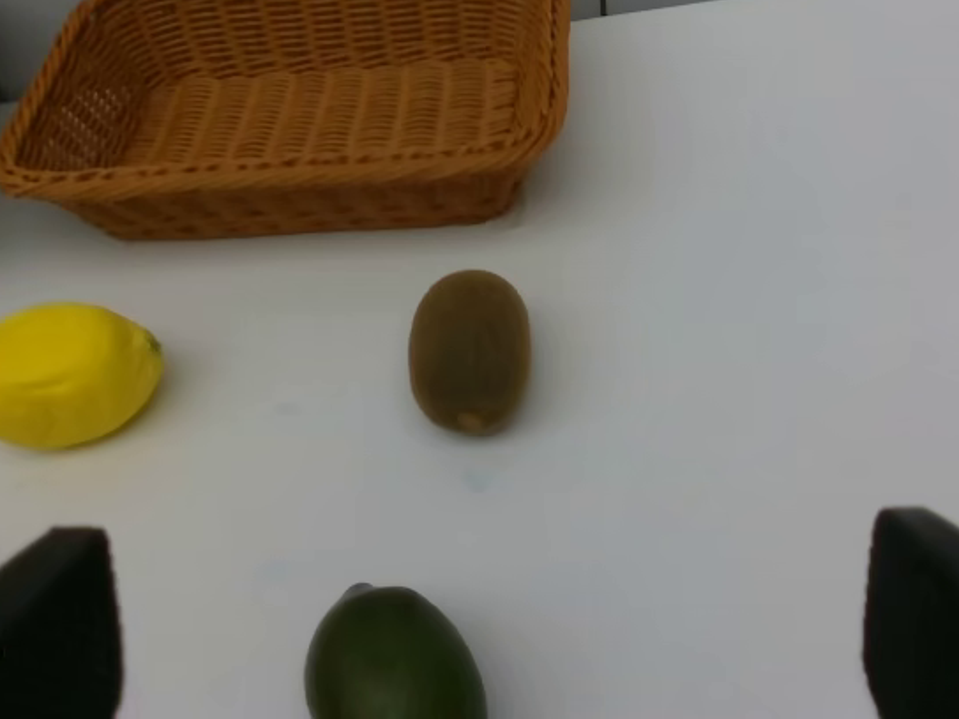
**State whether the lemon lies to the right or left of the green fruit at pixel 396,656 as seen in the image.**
Left

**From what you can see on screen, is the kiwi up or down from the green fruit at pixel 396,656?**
Up

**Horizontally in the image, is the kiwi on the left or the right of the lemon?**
Right

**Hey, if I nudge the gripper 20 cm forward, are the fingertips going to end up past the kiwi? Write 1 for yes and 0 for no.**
0

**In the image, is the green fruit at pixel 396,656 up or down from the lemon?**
Down

